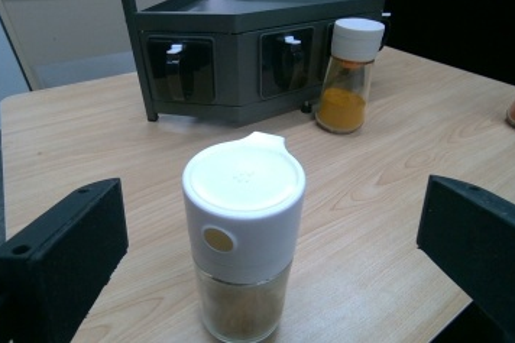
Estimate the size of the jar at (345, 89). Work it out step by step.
Real span ≈ 15.3 cm
Edge pixels: (337, 131), (361, 19)
Apparent span = √((361 − 337)² + (131 − 19)²) = 115 px
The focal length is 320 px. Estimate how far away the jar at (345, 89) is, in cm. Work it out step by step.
Depth = focal length × real span / apparent span = 320 × 15.3 / 115 = 42.6 cm
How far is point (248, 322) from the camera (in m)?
0.211
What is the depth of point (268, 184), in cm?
17.5
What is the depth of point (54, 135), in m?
0.457
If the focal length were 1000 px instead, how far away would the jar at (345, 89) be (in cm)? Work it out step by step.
Depth = focal length × real span / apparent span = 1000 × 15.3 / 115 = 133.0 cm
